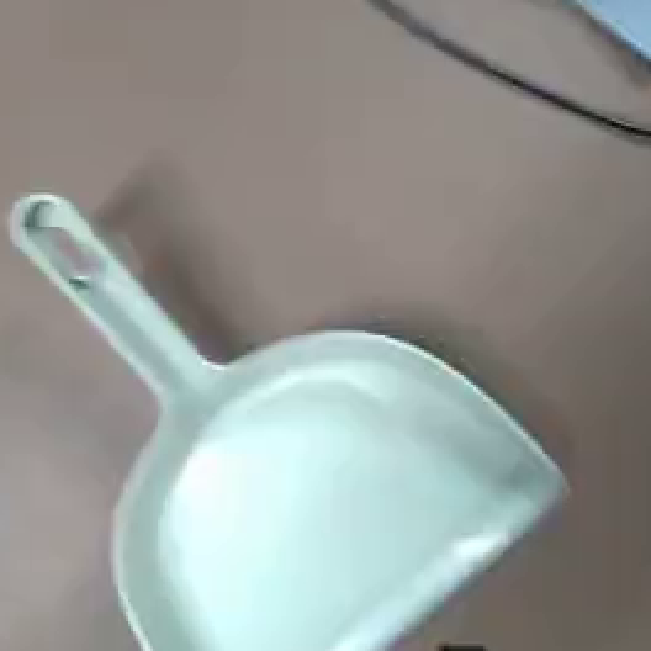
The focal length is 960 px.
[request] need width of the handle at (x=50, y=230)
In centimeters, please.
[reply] Roughly 3.2 centimeters.
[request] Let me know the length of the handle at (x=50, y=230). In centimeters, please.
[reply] It's about 14.1 centimeters long.
